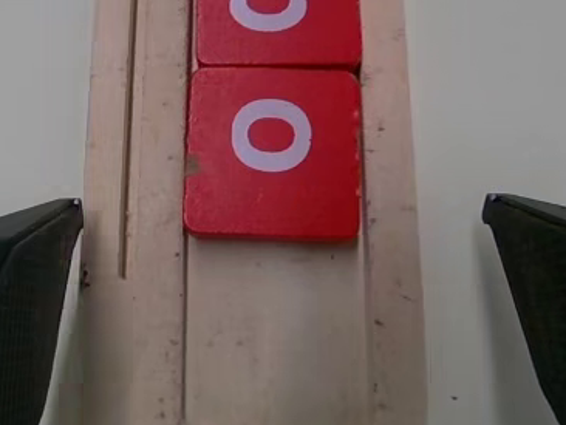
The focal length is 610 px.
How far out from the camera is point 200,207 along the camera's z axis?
3.93 inches

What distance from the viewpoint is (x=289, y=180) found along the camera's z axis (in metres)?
0.10

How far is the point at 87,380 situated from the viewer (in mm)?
100

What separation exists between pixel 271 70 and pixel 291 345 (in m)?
0.05

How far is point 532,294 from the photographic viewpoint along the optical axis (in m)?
0.09

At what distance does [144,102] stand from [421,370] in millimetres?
66

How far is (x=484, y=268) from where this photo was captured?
0.11 metres

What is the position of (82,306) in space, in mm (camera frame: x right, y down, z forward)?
(-34, 16, 102)

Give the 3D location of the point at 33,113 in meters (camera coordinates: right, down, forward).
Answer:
(-0.049, -0.019, 0.114)

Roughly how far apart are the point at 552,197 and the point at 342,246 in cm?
4.0

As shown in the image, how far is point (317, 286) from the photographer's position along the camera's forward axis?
10.5 centimetres

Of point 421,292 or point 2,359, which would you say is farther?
point 421,292

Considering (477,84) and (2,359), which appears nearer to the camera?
(2,359)

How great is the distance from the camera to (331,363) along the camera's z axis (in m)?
0.10

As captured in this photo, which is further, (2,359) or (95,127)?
(95,127)

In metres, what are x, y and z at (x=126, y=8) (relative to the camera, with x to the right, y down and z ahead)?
(-0.030, -0.039, 0.111)

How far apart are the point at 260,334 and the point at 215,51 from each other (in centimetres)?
4.9

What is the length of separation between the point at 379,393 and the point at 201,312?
0.03m

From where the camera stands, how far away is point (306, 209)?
0.329 ft

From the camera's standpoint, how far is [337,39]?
10.6cm
